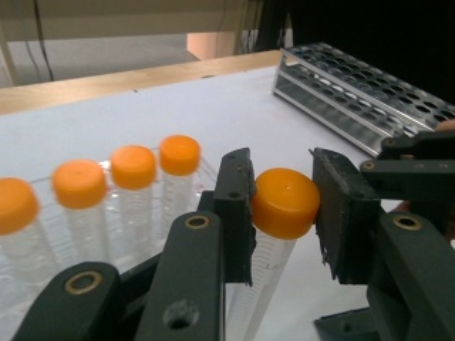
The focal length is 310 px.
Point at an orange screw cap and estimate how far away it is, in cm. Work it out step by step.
Pixel: (77, 178)
Edge pixels: (73, 161), (85, 208)
Apparent size = sqrt((85 - 73)^2 + (208 - 161)^2) = 49 px
Actual size: about 2.1 cm
Distance = focal length * actual size / apparent size = 310 * 2.1 / 49 = 13.3 cm
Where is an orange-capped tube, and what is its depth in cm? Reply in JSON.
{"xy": [286, 195], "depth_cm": 9.8}
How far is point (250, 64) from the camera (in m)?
0.617
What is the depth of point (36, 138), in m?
0.319
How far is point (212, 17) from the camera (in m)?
1.649
